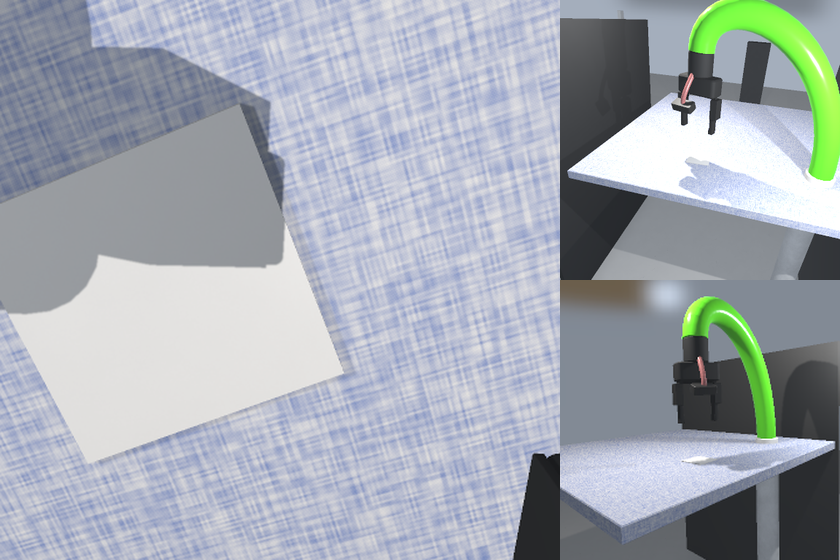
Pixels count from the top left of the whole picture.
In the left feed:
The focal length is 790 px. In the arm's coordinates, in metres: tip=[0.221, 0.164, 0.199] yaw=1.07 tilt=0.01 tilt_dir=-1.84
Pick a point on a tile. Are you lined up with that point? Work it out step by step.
Tile: pixel (157, 286)
Where the gripper would land: (176, 246)
Error right in the picture: about -0.005 m
Error up in the picture: about -0.010 m
Picture right, in the arm's axes = (cos(yaw), sin(yaw)) = (cos(1.07), sin(1.07)) = (0.480, 0.877)
Picture up, in the arm's axes = (-sin(yaw), cos(yaw)) = (-0.877, 0.480)
Move = error right * picture right + error up * picture up = -0.005 * (0.480, 0.877) + (-0.010) * (-0.877, 0.480) = (0.006, -0.009) m
Goal = tip + move = (0.221, 0.164) + (0.006, -0.009) = (0.227, 0.155) m
Distance to move = sqrt(0.006^2 + (-0.009)^2) = 0.011 m
Lined up (within 0.02 m)? 0.011 < 0.02, so yes
